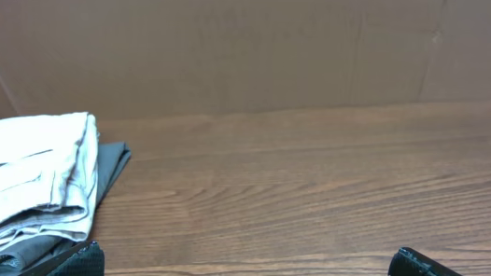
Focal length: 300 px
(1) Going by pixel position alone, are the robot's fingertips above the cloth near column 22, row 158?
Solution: No.
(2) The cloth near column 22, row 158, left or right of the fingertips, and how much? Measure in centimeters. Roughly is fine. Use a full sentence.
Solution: The off-center distance of the cloth near column 22, row 158 from the gripper centerline is 27 cm left.
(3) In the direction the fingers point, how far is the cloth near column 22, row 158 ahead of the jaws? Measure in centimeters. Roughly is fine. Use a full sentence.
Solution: Counting only the direction the gripper points, the cloth near column 22, row 158 is ahead of the jaw tips by 24 cm.
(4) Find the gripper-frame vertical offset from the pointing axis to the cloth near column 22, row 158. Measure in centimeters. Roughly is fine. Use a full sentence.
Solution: In the end effector's frame, the vertical correction needed to align with the cloth near column 22, row 158 is 9 cm down.
